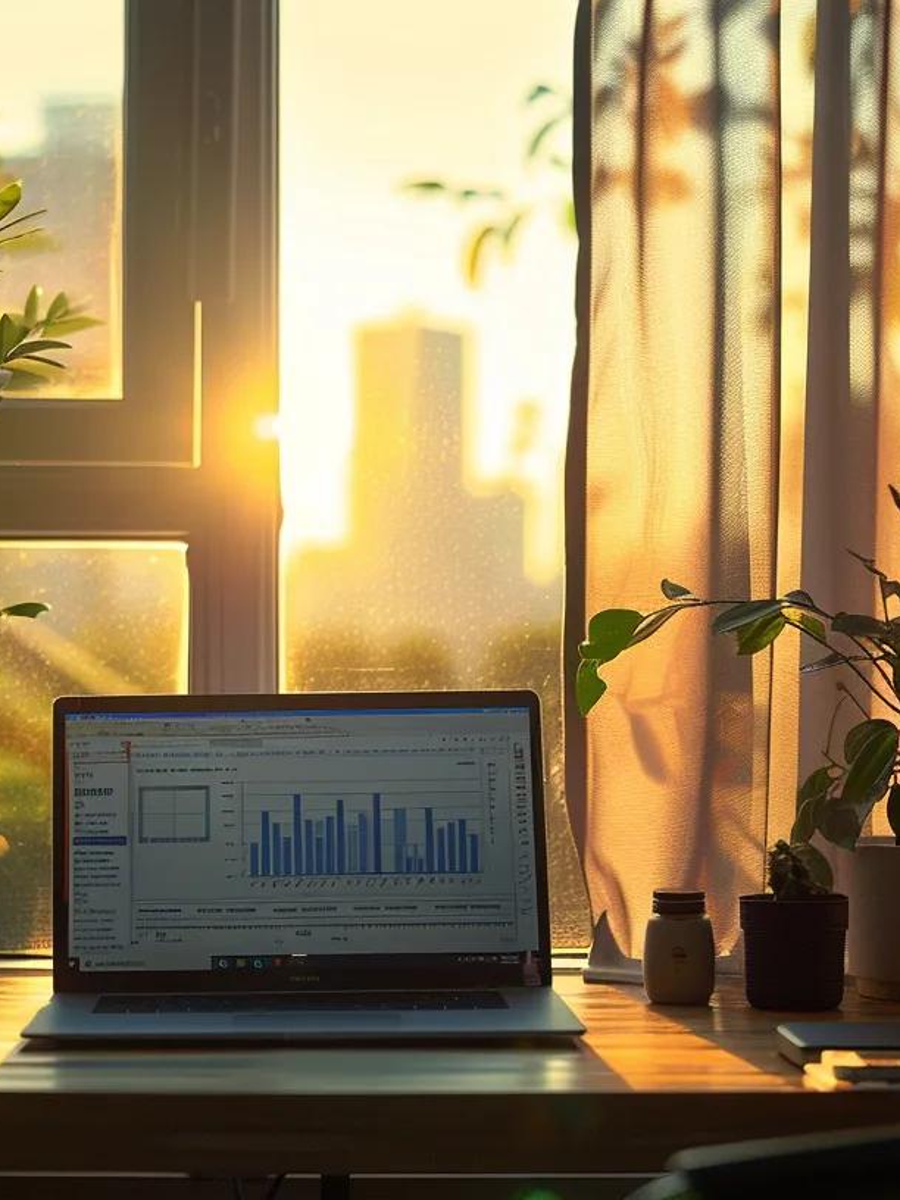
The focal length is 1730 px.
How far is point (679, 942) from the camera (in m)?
1.70
